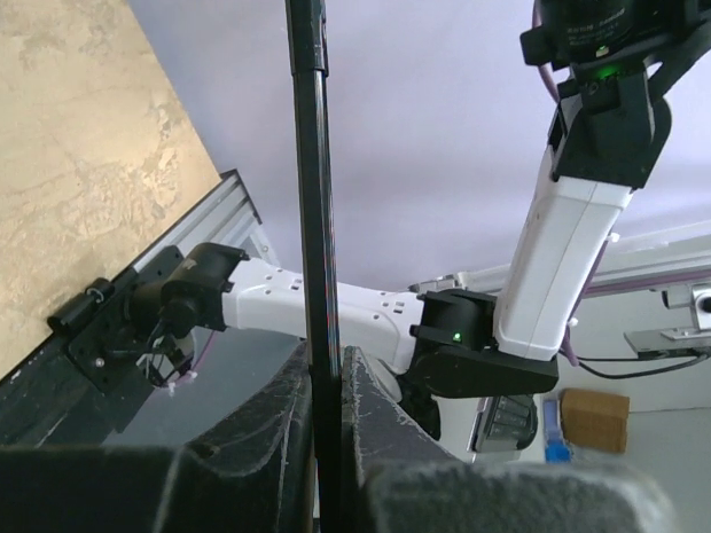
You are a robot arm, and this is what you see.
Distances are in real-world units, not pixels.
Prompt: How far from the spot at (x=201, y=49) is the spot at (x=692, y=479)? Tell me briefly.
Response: Estimated: 2.997 m.

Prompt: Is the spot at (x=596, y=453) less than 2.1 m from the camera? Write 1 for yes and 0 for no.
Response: 0

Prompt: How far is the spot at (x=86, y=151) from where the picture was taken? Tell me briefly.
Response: 0.554 m, roughly.

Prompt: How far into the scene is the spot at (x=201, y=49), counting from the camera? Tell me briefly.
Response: Around 0.692 m.

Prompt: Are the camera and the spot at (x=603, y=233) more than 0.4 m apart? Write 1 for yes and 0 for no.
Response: 0

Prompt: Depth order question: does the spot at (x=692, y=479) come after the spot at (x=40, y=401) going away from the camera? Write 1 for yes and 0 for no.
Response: 1

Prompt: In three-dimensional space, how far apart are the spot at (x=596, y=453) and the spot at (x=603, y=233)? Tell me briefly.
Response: About 2.938 m, straight-line.

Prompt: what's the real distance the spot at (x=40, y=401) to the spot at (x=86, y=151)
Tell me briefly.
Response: About 0.273 m.

